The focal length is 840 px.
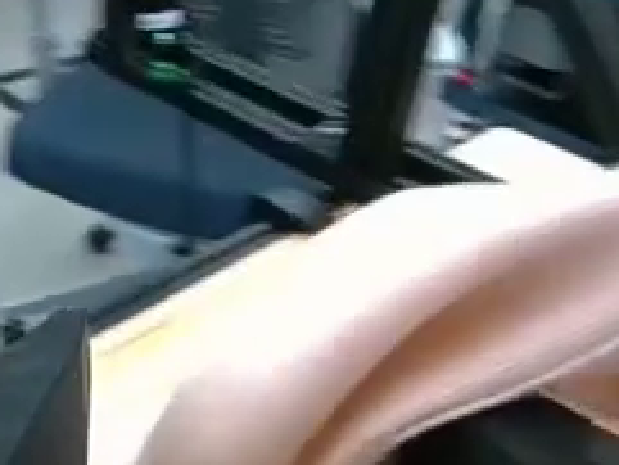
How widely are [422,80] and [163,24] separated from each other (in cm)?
23.6

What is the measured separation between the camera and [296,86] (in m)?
0.63

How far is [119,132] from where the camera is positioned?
4.095ft

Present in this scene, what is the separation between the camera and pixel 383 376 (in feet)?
0.28

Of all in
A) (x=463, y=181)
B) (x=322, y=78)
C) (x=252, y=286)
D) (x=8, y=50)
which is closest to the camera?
(x=252, y=286)

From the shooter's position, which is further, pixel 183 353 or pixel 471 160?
pixel 471 160

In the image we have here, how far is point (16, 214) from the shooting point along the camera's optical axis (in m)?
1.93

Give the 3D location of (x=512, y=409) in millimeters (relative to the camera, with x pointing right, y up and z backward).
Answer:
(18, -17, -83)

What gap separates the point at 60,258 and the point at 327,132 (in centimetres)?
136.3

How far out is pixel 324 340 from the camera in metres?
0.08

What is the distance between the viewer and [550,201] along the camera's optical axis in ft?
0.28

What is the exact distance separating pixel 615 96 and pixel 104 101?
3.418ft

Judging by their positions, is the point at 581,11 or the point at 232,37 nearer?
the point at 581,11

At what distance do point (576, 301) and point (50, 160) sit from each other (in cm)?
120.5

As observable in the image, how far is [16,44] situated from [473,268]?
2.98 m

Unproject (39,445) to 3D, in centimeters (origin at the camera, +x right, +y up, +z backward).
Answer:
(-2.4, -1.9, -7.0)

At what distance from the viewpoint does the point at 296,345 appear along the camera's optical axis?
8.4 centimetres

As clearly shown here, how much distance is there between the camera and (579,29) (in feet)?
1.40

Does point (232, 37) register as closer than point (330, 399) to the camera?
No

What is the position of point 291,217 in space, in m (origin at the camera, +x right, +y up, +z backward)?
(-0.013, 0.010, -0.511)

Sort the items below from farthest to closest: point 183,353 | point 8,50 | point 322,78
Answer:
point 8,50, point 322,78, point 183,353

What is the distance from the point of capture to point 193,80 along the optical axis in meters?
0.65

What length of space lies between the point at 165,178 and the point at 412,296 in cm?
112.7
